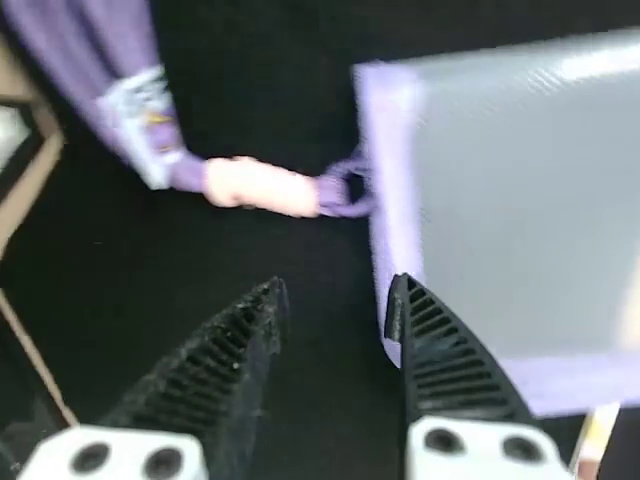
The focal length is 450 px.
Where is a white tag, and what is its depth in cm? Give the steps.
Location: (136, 105)
Edges: (128, 78), (169, 177)
Span in the image = √((169 - 128)² + (177 - 78)²) = 107 px
Actual span ≈ 3.6 cm
Depth = focal length × actual span / span in the image = 450 × 3.6 / 107 = 15.1 cm
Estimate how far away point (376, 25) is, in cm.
15.5
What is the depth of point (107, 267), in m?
0.176
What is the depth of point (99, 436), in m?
0.077
